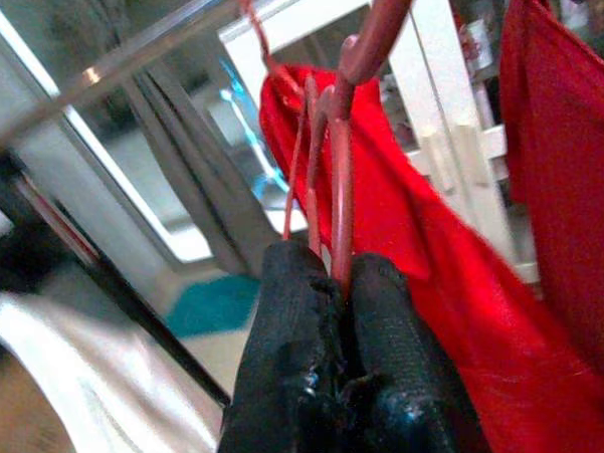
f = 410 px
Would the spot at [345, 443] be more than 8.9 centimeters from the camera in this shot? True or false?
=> False
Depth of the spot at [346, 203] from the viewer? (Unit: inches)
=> 3.4 inches
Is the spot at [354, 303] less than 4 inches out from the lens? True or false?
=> True
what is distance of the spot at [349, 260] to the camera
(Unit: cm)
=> 8.2 centimeters
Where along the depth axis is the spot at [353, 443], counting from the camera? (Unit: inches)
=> 2.4 inches
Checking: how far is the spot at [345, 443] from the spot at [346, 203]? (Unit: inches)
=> 1.8 inches
